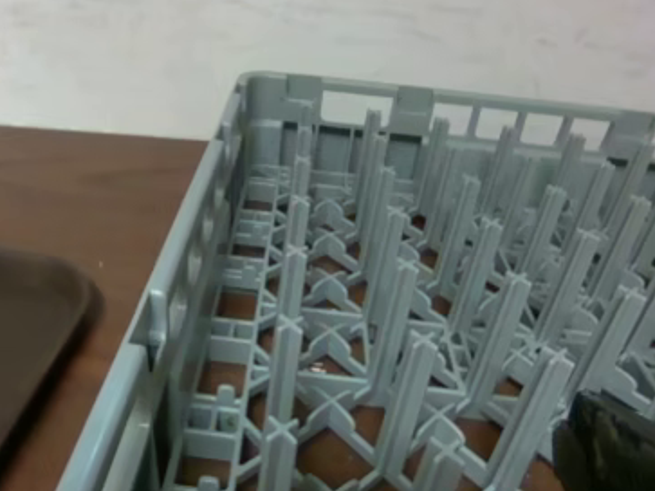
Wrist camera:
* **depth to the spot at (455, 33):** 57.0 centimetres
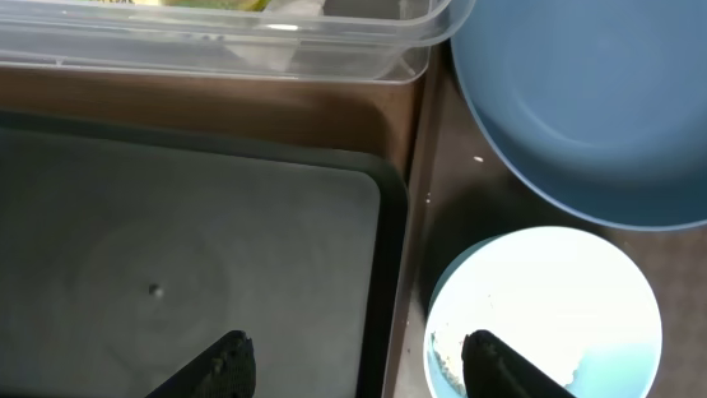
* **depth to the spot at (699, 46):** 23.8 centimetres
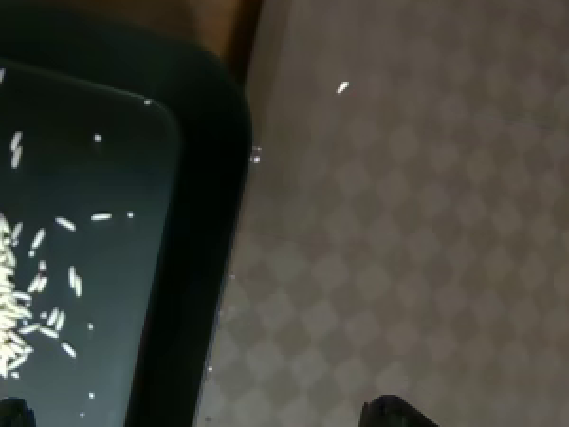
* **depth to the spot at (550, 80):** 26.6 centimetres
